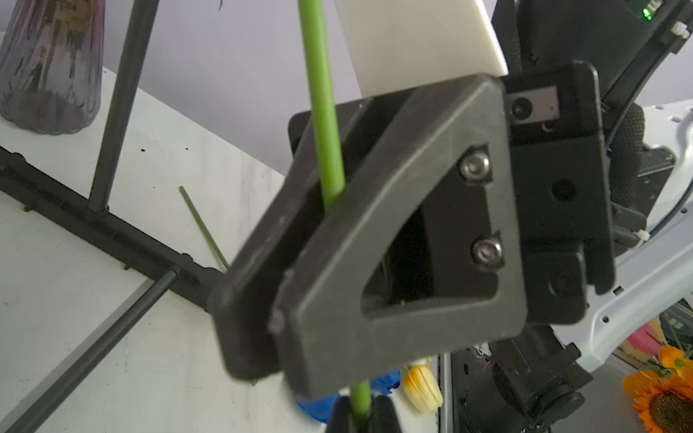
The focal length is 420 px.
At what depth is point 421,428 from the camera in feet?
1.452

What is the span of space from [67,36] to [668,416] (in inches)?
35.94

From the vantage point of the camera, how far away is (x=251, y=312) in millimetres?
74

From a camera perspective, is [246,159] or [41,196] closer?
[41,196]

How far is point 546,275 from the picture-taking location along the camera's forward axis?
0.117m

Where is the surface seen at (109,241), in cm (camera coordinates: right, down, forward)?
(-22.3, 2.0, 40.9)

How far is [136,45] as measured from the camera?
12.59 inches

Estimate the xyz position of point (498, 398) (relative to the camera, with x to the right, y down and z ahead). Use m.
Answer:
(0.154, 0.170, 0.427)

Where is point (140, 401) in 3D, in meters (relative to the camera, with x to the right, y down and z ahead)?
(-0.156, 0.131, 0.338)

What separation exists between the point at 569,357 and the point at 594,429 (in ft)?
0.939

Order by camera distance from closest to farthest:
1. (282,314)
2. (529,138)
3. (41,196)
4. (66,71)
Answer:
(282,314)
(529,138)
(41,196)
(66,71)

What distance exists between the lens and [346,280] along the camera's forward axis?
2.83 inches

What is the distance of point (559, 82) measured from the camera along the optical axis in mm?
115

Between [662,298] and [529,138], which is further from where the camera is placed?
[662,298]

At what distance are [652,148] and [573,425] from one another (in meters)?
0.449

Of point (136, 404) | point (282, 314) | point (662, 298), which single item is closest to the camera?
point (282, 314)

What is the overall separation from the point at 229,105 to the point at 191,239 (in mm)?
298

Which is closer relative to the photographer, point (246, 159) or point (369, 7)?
point (369, 7)

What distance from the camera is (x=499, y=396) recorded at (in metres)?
0.425

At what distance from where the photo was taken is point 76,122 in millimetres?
497

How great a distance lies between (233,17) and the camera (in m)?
0.632

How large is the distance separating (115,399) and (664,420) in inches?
28.50
